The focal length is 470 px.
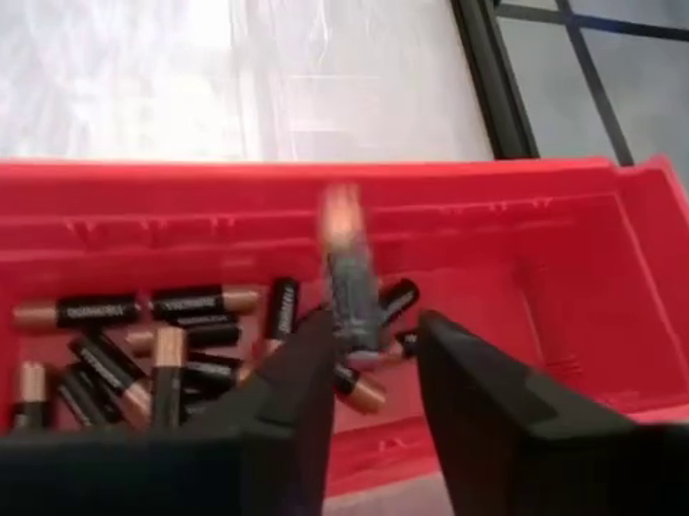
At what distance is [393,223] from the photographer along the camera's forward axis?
202 millimetres

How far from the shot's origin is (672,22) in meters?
2.226

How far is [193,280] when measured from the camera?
214 millimetres

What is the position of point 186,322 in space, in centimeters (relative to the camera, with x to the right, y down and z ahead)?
(-7.3, 3.0, 21.2)

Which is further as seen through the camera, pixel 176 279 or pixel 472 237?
pixel 472 237

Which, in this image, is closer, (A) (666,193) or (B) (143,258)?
(B) (143,258)

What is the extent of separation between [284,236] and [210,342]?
0.065m

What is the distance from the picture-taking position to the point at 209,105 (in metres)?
0.270

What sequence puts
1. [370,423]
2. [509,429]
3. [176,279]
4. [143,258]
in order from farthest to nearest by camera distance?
[370,423] > [176,279] > [143,258] > [509,429]

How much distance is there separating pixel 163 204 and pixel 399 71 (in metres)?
0.226

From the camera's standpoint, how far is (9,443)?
3.4 cm

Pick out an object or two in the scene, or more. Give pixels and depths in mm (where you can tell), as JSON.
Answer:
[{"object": "blurred battery", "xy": [347, 289]}, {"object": "batteries", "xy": [169, 370], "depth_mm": 191}]

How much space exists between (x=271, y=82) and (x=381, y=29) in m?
0.102

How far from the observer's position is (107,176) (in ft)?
0.448

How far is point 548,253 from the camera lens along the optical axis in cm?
26.8

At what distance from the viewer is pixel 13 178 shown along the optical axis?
0.129 m

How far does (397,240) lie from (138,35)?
201 mm

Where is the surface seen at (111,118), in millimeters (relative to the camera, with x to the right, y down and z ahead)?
(-127, -76, 249)
